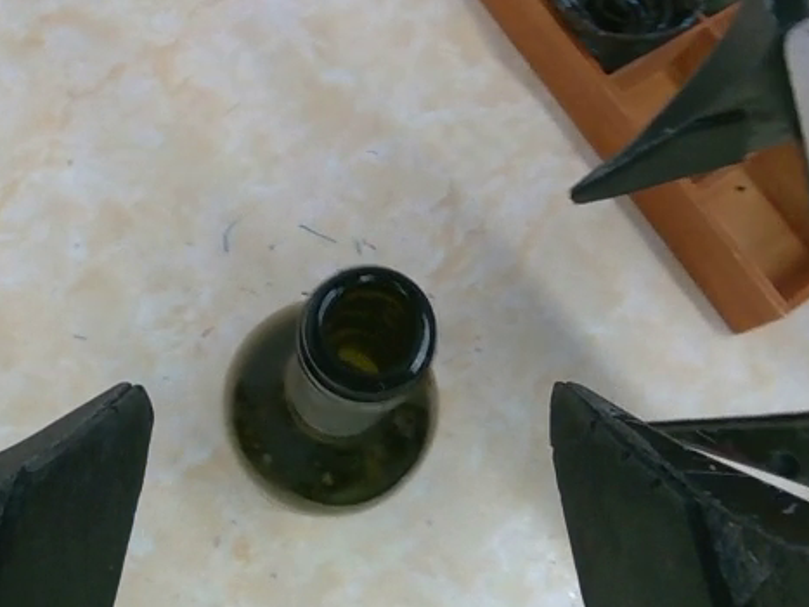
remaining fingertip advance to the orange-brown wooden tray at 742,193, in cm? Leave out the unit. 29.2
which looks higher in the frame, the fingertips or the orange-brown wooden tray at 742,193 The orange-brown wooden tray at 742,193
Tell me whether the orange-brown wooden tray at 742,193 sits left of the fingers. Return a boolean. False
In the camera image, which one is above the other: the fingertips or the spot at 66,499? The fingertips
